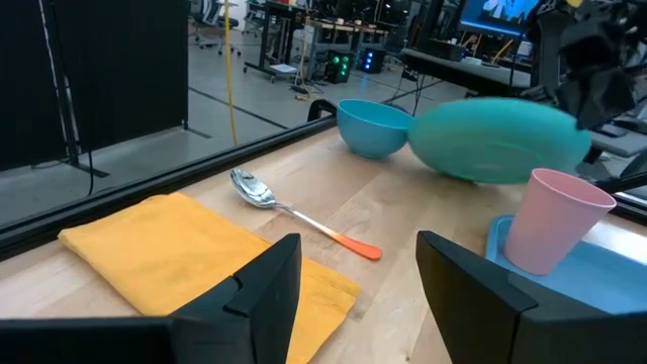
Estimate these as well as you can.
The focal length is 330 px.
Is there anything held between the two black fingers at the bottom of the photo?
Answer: No, the fingers are open and nothing is held between them.
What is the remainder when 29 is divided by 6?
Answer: The remainder is 5
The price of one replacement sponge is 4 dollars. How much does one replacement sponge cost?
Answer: 4 dollars
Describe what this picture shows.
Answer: A robot gripper faces a table with various kitchen items on it, while another dark gripper is visible at the right and an office or lab space is in the background.
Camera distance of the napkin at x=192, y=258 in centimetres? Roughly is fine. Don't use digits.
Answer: Twenty-nine centimetres
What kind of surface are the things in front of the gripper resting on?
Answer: They are on a light wooden tabletop.
